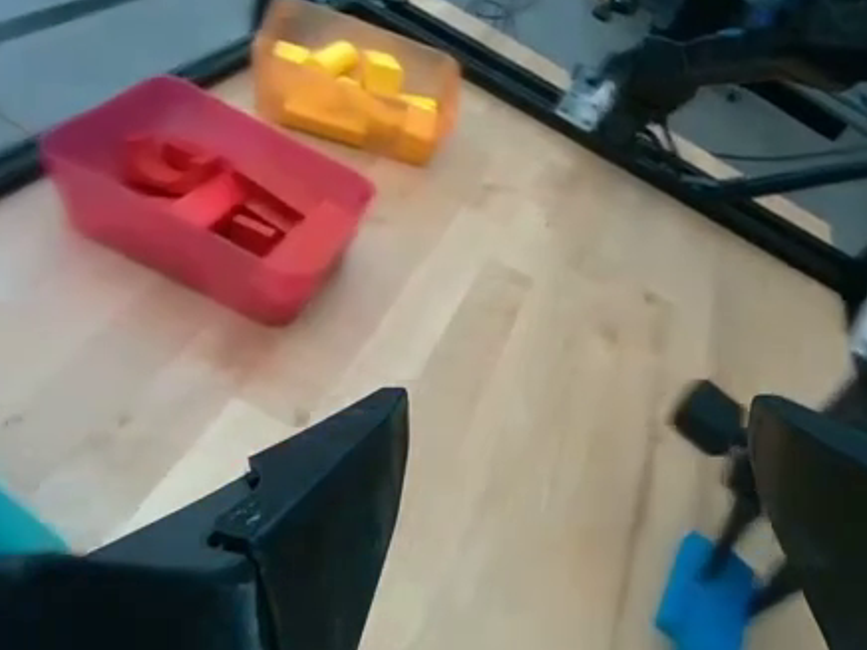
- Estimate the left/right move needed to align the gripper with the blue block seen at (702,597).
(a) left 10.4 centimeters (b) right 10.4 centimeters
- (b) right 10.4 centimeters
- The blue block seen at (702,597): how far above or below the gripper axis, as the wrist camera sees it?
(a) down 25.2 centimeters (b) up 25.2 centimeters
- (a) down 25.2 centimeters
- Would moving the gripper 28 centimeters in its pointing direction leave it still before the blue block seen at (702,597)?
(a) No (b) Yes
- (a) No
